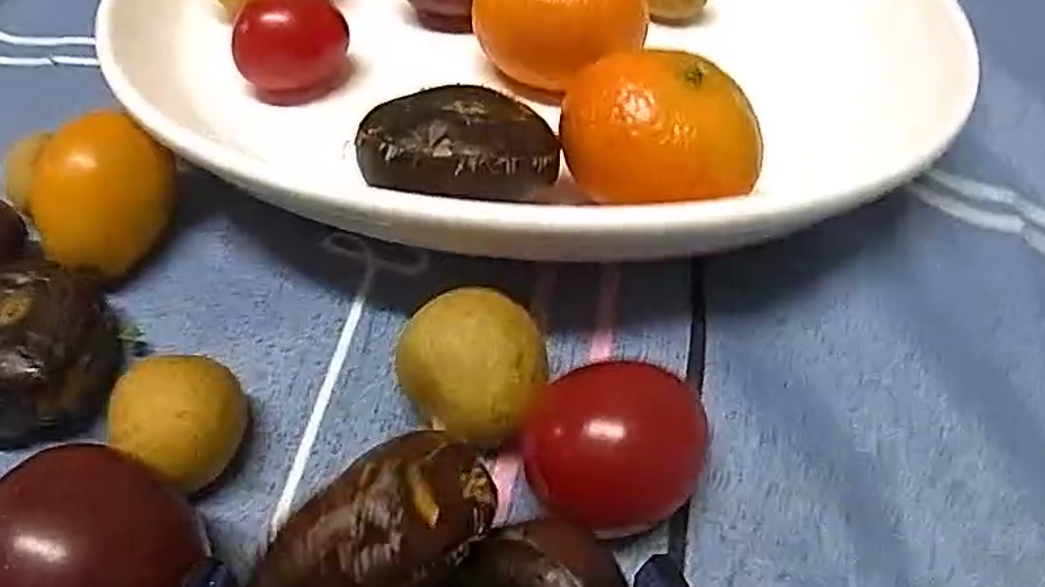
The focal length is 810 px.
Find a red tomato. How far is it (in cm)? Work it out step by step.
Pixel: (612, 446)
Opposite edges: (528, 477), (706, 418)
Size in the image = sqrt((706 - 528)^2 + (477 - 418)^2) = 188 px
True size ≈ 3.0 cm
Depth = focal length * true size / size in the image = 810 * 3.0 / 188 = 12.9 cm
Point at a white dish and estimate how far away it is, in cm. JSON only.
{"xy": [868, 53], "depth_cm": 20.4}
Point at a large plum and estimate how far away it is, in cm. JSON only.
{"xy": [75, 557], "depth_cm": 10.4}
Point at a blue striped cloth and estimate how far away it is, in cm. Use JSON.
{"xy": [1025, 419], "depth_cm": 14.1}
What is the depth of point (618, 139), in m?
0.149
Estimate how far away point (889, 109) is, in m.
0.183
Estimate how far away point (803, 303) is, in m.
0.162
